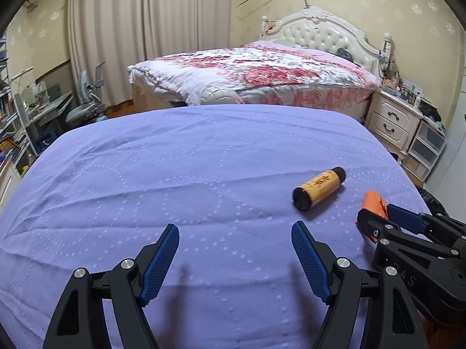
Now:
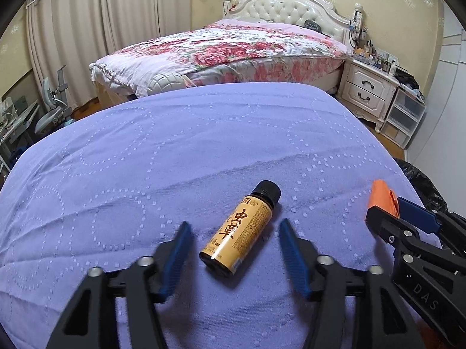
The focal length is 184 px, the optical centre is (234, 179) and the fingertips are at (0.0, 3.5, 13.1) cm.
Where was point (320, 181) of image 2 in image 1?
[355, 189]
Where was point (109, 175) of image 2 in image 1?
[180, 164]
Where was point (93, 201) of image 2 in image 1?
[164, 183]
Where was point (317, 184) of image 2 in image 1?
[353, 191]
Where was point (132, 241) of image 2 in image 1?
[209, 218]
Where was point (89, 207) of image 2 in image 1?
[160, 187]
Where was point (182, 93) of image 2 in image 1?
[239, 108]
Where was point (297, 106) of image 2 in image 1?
[336, 131]
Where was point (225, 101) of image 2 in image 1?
[279, 120]
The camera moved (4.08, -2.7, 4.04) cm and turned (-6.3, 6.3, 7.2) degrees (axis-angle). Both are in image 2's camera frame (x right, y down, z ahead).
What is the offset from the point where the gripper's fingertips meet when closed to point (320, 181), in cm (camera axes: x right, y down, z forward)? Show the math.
Same point in image 1: (355, 189)
Lens distortion: noticeable, but triangulation still works here
Without the rotation = (355, 189) rotated by (6.3, -6.3, -7.2) degrees = (327, 156)
Parallax in y = 156 - 181 = -25 px
Pixels from centre = 156 - 179 = -23 px
Depth = (focal length * move down - pixels from centre * move ahead) / parallax = (184 * (-2.7) - (-23) * 4.04) / (-25) = (-496.8 - (-92.92)) / (-25) = -403.88 / (-25) = 16.2 cm
Right of the camera ≈ 8.2 cm
Down from the camera ≈ 0.1 cm
From the fingertips = (right, down, depth) - fingertips = (8.2, 0.1, 16.2) - (0.0, 3.5, 13.1) = (8.2, -3.4, 3.1) cm
Would closing now pinch that exact spot? no
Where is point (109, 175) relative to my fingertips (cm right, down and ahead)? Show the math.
Same point in image 1: (180, 164)
Lens distortion: too large to triangulate
Depth by eye ≈ 16.1 cm
Right of the camera ≈ -13.2 cm
Down from the camera ≈ -0.5 cm
From the fingertips = (right, down, depth) - fingertips = (-13.2, -0.5, 16.1) - (0.0, 3.5, 13.1) = (-13.2, -4.0, 3.0) cm
Would closing now pinch that exact spot? no
